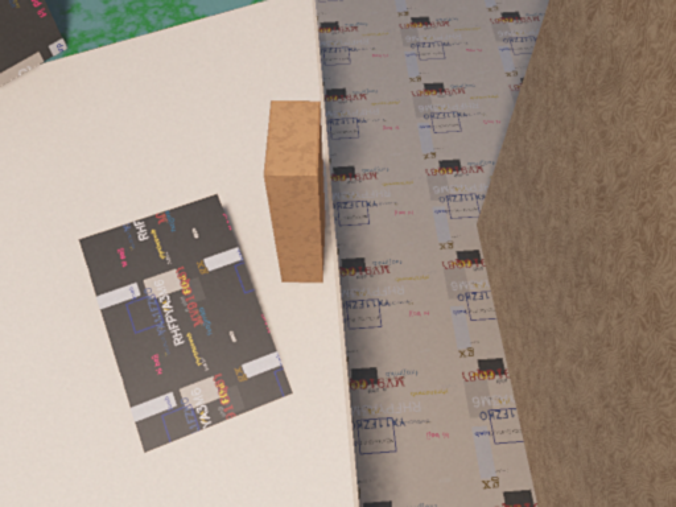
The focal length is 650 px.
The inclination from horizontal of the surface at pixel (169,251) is 13 deg.
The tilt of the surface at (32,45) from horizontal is 90 deg.
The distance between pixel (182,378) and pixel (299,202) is 9.4 centimetres.
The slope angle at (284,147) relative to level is 0 deg.
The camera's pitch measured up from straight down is 30 deg.
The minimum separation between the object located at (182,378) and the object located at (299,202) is 1.4 centimetres.
